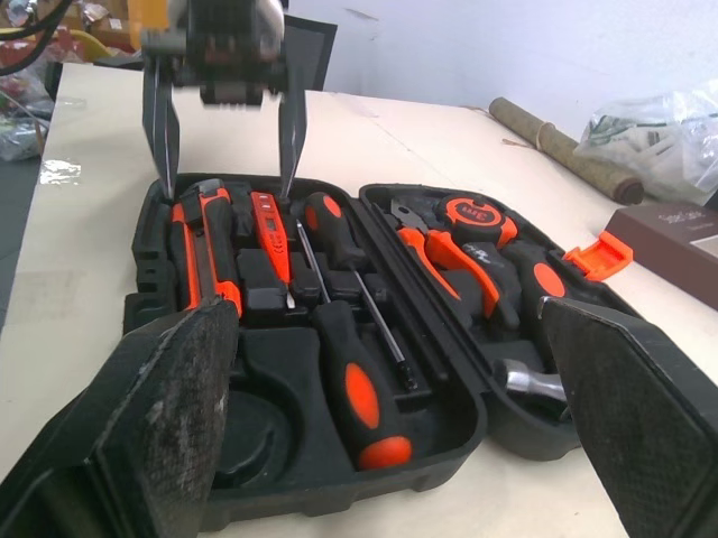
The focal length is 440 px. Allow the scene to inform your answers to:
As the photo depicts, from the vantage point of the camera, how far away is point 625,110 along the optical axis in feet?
1.821

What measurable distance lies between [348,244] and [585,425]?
199mm

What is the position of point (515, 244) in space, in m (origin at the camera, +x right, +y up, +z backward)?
(0.119, 0.018, -0.325)

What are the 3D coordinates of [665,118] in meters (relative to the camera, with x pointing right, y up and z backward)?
(0.377, 0.184, -0.521)

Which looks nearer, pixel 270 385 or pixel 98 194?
pixel 270 385

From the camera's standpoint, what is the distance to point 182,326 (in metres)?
0.073

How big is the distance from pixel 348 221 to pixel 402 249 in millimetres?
47

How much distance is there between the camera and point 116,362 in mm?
64

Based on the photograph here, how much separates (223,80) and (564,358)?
233 millimetres

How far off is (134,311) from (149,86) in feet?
0.435

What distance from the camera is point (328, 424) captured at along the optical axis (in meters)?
0.170

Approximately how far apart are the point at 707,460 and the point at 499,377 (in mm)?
159

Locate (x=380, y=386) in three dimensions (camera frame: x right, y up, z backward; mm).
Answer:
(11, -50, -187)

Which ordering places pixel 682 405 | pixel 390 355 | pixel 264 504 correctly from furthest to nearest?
pixel 390 355
pixel 264 504
pixel 682 405

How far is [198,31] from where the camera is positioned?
0.723ft

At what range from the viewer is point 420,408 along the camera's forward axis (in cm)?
19.8

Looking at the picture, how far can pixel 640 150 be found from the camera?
1.813 feet

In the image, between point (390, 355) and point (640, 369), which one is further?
point (390, 355)

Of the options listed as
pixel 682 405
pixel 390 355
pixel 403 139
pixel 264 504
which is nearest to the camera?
pixel 682 405

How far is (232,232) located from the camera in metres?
0.263

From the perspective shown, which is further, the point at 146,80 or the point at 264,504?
the point at 146,80

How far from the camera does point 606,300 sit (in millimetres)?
294

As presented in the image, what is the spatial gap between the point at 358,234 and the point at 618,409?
22.9cm
